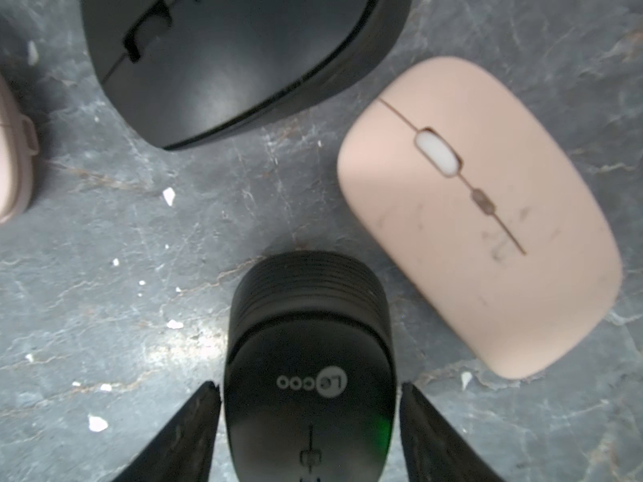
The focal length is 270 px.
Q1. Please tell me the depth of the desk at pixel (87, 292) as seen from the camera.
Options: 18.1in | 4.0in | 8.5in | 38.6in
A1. 4.0in

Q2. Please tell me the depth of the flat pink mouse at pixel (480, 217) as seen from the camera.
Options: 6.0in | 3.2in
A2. 3.2in

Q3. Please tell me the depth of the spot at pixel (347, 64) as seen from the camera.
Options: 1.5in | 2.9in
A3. 2.9in

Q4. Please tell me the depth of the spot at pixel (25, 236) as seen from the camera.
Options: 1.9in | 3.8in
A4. 3.8in

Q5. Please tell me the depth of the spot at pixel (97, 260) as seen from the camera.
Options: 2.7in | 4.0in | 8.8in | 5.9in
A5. 4.0in

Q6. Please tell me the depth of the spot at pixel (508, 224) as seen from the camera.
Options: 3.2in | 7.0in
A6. 3.2in

